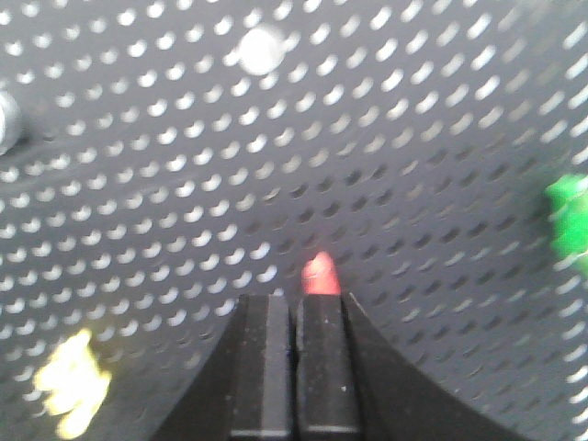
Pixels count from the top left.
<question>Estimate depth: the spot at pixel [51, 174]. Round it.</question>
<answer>About 28 cm.</answer>
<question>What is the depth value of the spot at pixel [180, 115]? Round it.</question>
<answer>26 cm.</answer>
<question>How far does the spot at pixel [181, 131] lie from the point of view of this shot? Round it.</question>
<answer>Roughly 26 cm from the viewpoint.</answer>
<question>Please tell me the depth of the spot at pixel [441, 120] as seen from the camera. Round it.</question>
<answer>The depth is 25 cm.</answer>
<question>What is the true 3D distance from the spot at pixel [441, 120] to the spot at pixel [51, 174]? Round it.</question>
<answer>They're about 23 cm apart.</answer>
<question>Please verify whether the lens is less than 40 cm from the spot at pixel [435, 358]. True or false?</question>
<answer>True</answer>
